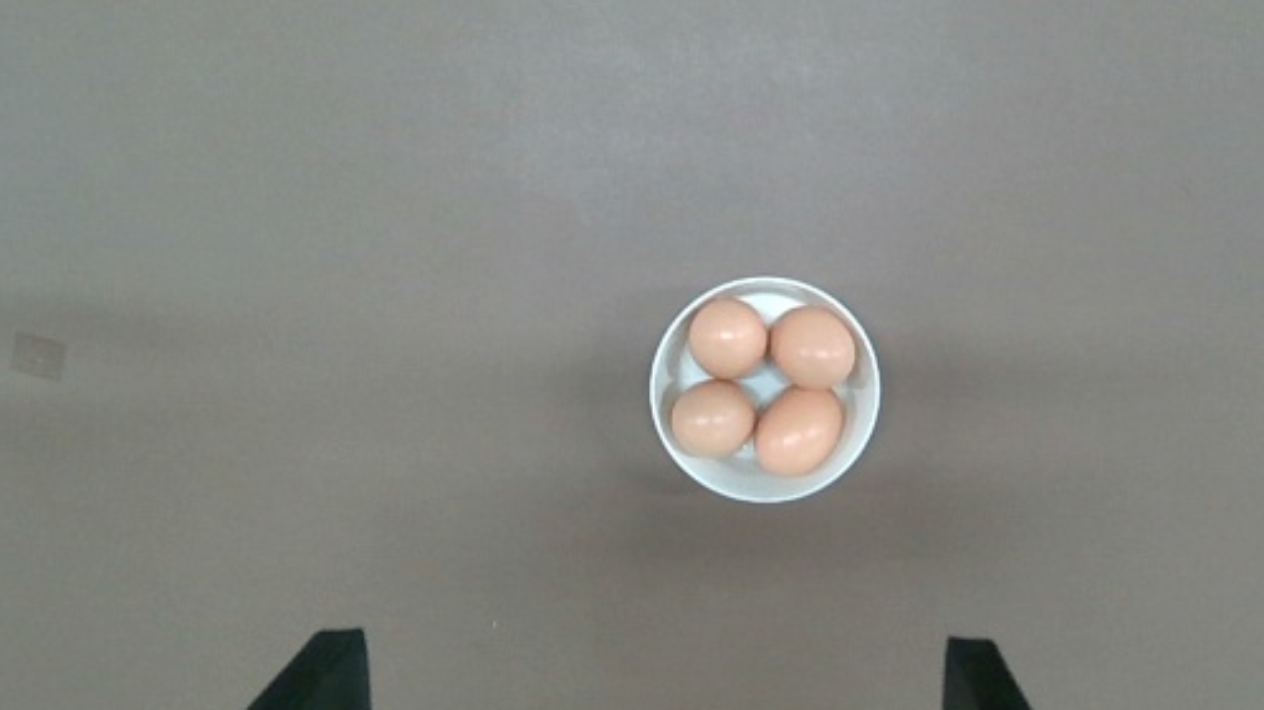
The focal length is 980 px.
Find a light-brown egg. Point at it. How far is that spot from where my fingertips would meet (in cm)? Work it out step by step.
Where the fingertips would meet: at (664, 658), depth ≈ 16.4 cm
Light-brown egg: at (726, 329), depth ≈ 49.8 cm
Forward = object depth - fingertip depth = 49.8 - 16.4 = 33.4 cm
Right of the fingertips ≈ 0.9 cm
Down from the fingertips ≈ -4.6 cm
Straight-line distance = sqrt(forward^2 + right^2 + down^2) = sqrt(33.4^2 + 0.9^2 + (-4.6)^2) = 33.7 cm
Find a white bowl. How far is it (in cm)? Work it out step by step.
Position in the image: (736, 476)
Edge pixels: (650, 390), (878, 390)
Size in the image = 878 - 650 = 228 px
Real size ≈ 11.9 cm
Distance = focal length * real size / size in the image = 980 * 11.9 / 228 = 51.1 cm
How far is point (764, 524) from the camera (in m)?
0.56
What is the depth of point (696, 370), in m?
0.53
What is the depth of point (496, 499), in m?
0.56
